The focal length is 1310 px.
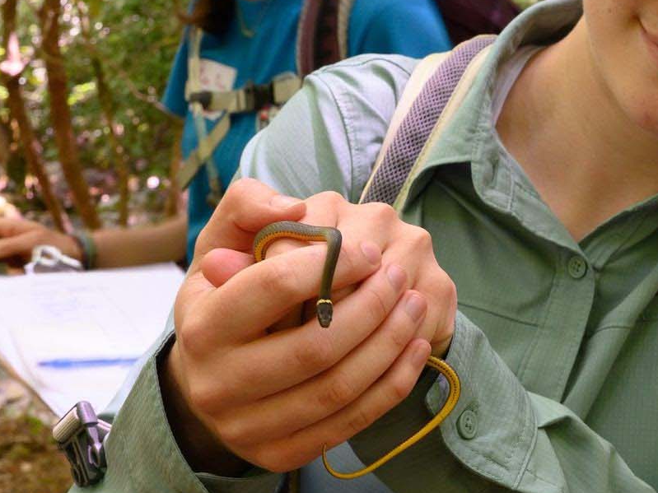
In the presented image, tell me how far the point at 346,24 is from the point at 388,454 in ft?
4.57

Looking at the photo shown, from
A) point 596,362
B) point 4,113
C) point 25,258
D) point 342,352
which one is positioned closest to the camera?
point 342,352

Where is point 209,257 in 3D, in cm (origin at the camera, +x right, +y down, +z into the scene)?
(-8, 1, 88)

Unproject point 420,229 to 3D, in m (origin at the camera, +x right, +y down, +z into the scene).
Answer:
(0.06, -0.01, 0.88)

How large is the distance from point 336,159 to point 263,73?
1236 mm

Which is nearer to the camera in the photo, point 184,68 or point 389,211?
point 389,211

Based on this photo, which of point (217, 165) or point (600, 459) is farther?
point (217, 165)

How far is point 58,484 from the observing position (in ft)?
16.3

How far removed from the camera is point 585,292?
1.13m

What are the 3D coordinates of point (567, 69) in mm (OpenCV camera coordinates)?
(226, -168, 1223)

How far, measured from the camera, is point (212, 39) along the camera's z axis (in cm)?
257

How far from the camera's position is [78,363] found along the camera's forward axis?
5.34 ft

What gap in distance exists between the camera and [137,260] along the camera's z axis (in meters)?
2.43

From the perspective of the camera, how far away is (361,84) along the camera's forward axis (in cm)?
122

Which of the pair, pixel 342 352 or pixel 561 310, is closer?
pixel 342 352

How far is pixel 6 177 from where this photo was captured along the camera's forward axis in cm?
869

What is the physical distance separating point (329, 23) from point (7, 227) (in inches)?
25.2

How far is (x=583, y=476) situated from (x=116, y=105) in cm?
722

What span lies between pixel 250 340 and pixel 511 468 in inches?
8.3

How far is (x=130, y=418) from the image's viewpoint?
99 centimetres

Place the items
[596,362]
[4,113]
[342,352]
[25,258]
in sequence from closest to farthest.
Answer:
[342,352] → [596,362] → [25,258] → [4,113]

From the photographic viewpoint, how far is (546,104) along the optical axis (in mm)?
1238

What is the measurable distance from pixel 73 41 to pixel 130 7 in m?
0.49
